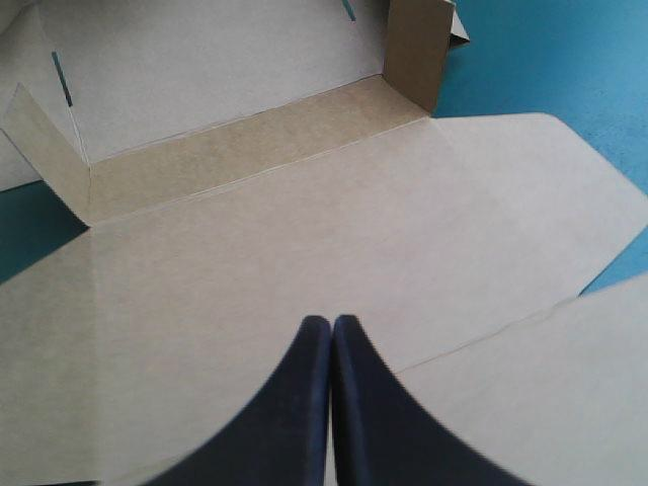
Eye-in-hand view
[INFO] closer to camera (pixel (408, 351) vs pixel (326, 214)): pixel (408, 351)
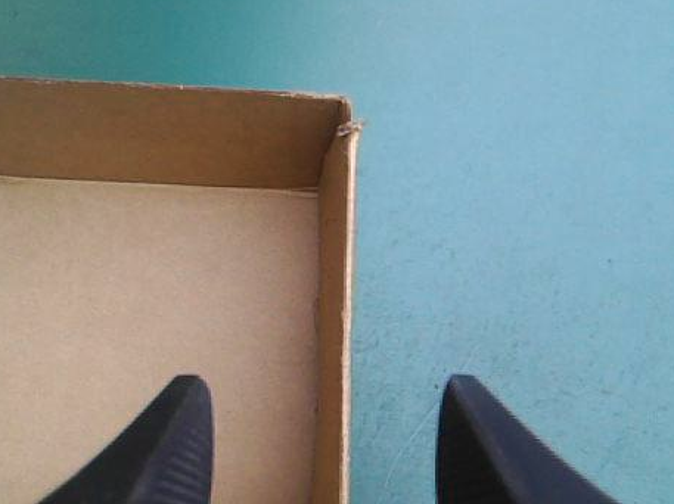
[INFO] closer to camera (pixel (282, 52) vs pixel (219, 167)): pixel (219, 167)
